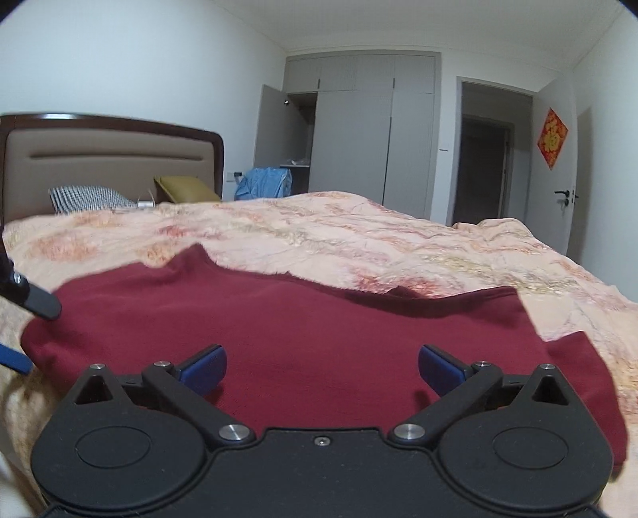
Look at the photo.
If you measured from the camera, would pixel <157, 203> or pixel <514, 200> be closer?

pixel <157, 203>

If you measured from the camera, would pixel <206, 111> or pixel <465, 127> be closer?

pixel <206, 111>

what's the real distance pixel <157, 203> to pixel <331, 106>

~2.18 metres

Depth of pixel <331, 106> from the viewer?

~2.88 metres

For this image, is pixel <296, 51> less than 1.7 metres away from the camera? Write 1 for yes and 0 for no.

0

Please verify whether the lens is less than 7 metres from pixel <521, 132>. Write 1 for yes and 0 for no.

1

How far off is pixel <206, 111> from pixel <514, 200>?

~3.96 metres

